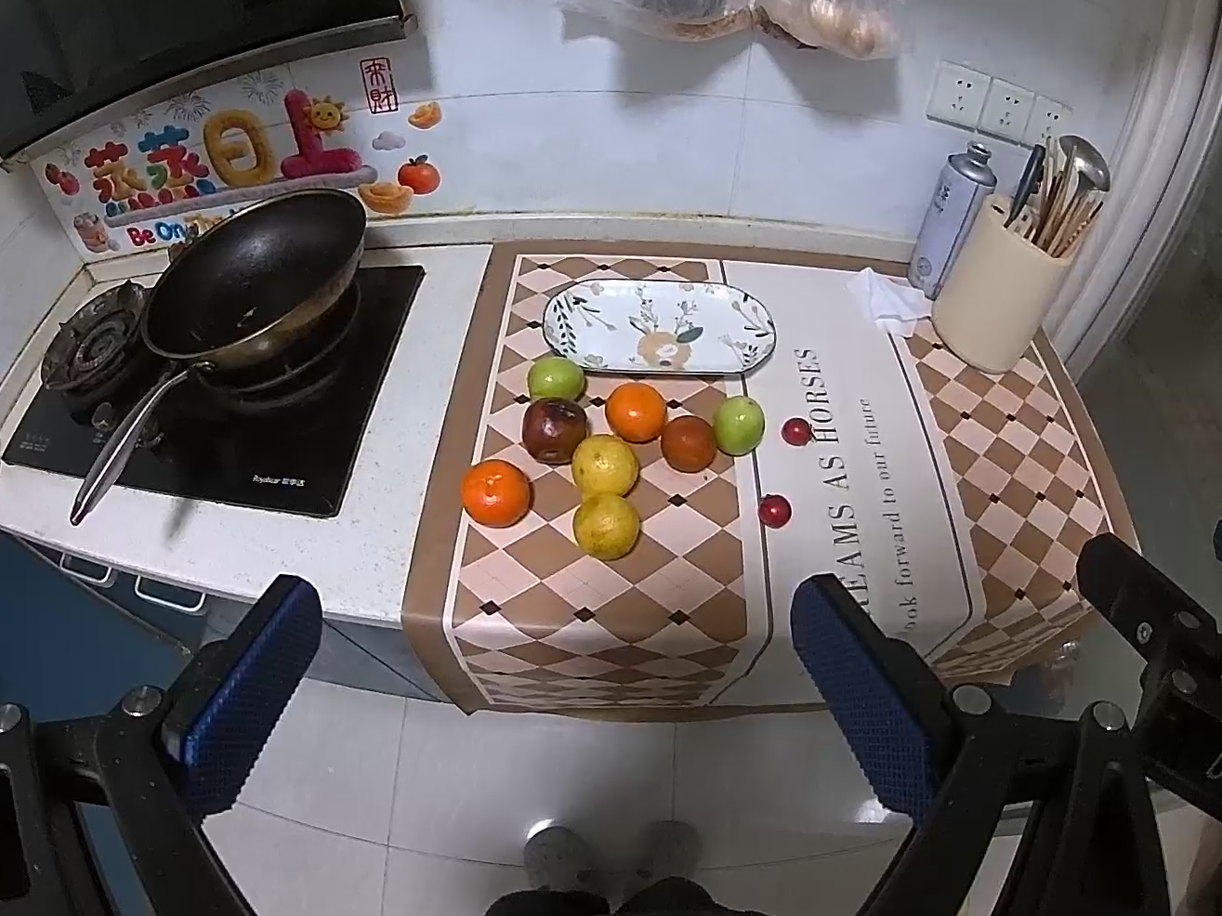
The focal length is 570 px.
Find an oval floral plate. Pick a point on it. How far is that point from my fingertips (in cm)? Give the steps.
Where the fingertips would meet: pixel (554, 558), depth ~ 13.1 cm
Oval floral plate: pixel (656, 327), depth ~ 67.4 cm
Ahead = object depth - fingertip depth = 67.4 - 13.1 = 54.3 cm
Right of the fingertips ~ 12.1 cm
Down from the fingertips ~ -13.5 cm
Distance = sqrt(ahead**2 + right**2 + down**2) = sqrt(54.3**2 + 12.1**2 + (-13.5)**2) = 57.2 cm
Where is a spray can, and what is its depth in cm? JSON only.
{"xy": [966, 180], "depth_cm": 55.6}
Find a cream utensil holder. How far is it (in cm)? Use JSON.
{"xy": [997, 293], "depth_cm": 53.8}
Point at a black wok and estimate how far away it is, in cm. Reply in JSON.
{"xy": [264, 276], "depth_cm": 68.8}
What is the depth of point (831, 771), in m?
0.94
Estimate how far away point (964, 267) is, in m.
0.58
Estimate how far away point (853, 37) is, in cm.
43.5
